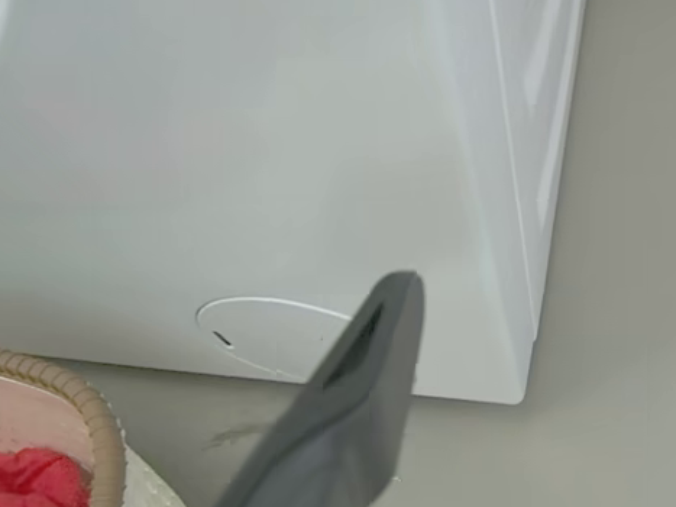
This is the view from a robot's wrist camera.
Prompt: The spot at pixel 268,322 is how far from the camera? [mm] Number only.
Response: 393

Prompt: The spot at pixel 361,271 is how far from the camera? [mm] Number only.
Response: 326

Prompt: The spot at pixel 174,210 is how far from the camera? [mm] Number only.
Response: 322

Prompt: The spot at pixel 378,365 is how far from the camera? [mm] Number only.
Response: 94

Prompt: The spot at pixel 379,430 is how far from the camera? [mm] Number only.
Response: 91

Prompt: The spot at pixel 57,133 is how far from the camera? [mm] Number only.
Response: 295

